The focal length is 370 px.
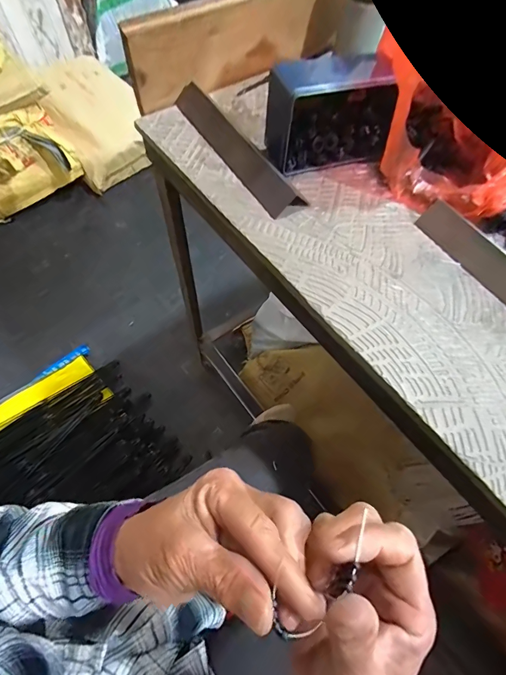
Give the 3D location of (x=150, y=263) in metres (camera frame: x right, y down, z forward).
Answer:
(-0.480, -0.349, 1.728)

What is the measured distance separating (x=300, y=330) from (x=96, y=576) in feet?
2.80

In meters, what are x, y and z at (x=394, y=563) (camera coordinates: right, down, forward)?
(0.066, 0.105, 0.171)

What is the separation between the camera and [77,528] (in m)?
0.23

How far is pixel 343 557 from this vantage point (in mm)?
163

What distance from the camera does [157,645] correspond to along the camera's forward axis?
0.33m

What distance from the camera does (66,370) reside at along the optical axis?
1145 millimetres

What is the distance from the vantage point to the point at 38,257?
140.0 cm

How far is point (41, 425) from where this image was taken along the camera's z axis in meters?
1.04

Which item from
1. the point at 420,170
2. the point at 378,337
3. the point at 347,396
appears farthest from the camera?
the point at 347,396

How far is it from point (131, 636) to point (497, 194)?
1.886ft

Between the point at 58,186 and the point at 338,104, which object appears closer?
the point at 338,104

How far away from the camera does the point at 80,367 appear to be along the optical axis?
45.40 inches

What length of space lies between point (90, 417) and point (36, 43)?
1.84m

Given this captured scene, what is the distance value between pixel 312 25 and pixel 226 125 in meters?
0.25

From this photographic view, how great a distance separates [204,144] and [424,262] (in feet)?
1.01

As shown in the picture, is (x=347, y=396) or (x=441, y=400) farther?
(x=347, y=396)

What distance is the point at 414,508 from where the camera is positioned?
0.88 m

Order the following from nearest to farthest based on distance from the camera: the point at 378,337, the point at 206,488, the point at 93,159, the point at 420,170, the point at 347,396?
the point at 206,488 < the point at 378,337 < the point at 420,170 < the point at 347,396 < the point at 93,159

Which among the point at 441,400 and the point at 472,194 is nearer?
the point at 441,400

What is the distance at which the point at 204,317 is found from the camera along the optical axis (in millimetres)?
1317

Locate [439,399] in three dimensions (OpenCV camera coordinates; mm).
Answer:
(166, 55, 326)

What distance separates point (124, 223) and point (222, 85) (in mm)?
1200
